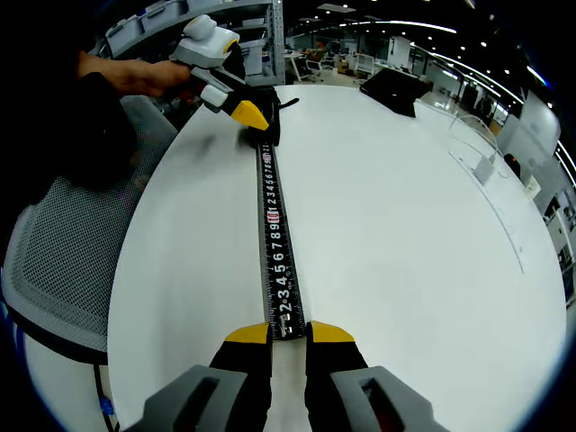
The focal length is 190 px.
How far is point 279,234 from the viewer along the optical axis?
0.520ft

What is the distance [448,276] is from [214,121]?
1.557 ft

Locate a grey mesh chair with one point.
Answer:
[64, 269]

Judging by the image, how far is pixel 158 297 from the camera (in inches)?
5.34

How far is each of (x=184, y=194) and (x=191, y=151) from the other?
11.1 cm

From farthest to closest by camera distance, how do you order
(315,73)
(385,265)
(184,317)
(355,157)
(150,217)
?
(315,73)
(355,157)
(150,217)
(385,265)
(184,317)

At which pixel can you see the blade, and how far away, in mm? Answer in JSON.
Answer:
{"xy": [274, 233], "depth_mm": 159}

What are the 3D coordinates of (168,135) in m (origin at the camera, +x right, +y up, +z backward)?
(-0.266, 0.205, -0.318)

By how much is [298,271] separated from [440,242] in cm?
16.3

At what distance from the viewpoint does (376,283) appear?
0.474 ft

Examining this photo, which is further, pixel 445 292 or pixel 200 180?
pixel 200 180

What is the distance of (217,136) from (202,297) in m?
0.275

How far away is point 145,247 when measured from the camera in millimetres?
165

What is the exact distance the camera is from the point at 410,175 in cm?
22.5

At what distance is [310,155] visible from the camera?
24.4 centimetres

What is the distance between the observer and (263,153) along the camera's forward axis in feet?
0.753

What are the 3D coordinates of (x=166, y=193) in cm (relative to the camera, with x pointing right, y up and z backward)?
(-16.6, 4.8, -21.3)

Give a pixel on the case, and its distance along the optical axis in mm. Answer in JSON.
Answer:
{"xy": [273, 136], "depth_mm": 241}

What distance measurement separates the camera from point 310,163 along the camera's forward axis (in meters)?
0.233

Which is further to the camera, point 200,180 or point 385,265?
point 200,180
